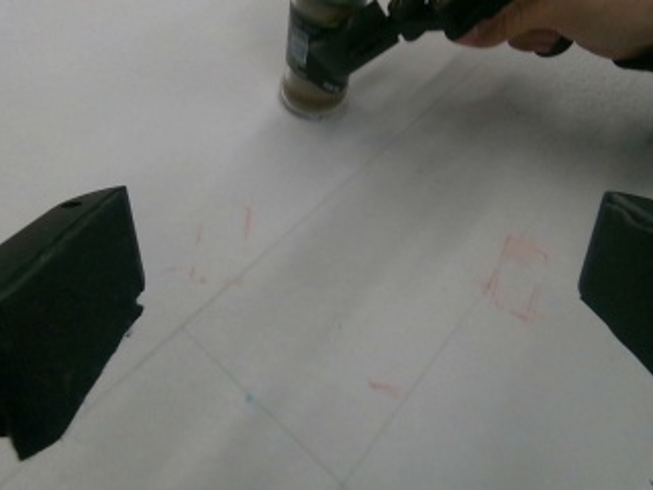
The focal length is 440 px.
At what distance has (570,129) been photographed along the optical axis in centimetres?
29.0

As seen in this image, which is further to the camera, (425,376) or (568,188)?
(568,188)

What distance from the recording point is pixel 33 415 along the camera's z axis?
0.062m

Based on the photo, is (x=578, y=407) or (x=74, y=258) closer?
(x=74, y=258)

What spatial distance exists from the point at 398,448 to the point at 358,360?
3.9 cm

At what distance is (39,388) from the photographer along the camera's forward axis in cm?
6.2

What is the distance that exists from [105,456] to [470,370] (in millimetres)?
154

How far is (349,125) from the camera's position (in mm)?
264

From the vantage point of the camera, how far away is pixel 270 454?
0.568ft

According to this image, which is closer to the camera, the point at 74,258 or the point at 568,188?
the point at 74,258

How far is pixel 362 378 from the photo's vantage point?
0.631 feet

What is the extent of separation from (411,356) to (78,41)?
26.4cm

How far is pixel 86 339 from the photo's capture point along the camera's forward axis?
7.2 cm

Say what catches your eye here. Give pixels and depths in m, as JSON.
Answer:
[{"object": "jar", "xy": [315, 62], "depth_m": 0.227}]

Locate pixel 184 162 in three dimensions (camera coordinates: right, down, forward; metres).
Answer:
(-0.075, -0.044, 0.235)

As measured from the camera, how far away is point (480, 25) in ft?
0.659

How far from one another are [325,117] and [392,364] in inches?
5.83

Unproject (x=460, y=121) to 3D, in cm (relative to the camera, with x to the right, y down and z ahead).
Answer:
(8.5, -7.8, 27.8)
